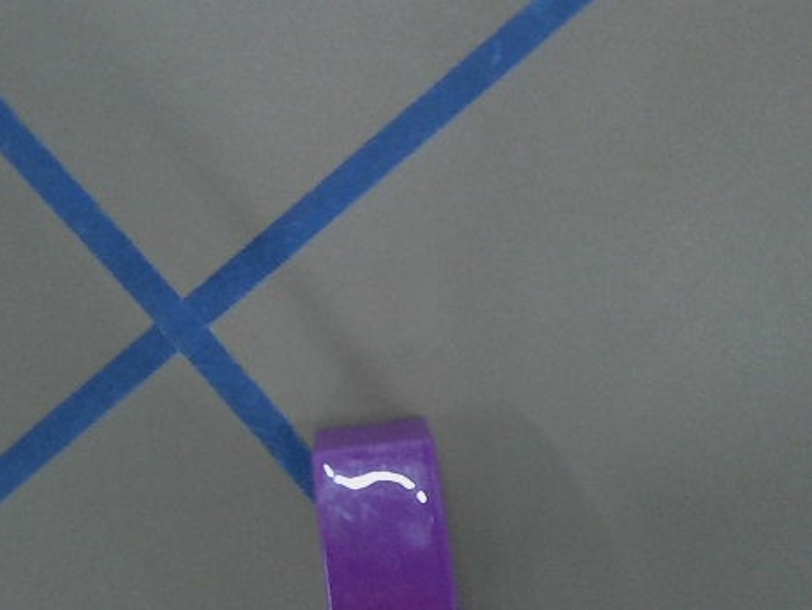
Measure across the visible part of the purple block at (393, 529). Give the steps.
True size ≈ 2.9 cm
Opposite edges: (322, 539), (444, 523)
Size in the image = √((444 − 322)² + (539 − 523)²) = 123 px
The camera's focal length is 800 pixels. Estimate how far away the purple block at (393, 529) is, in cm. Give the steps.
Depth = focal length × true size ÷ size in the image = 800 × 2.9 ÷ 123 = 18.9 cm
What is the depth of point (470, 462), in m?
0.219
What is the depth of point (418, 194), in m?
0.210
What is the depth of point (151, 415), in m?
0.219
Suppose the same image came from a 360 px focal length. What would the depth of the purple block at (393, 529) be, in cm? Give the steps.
Depth = focal length × true size ÷ size in the image = 360 × 2.9 ÷ 123 = 8.5 cm
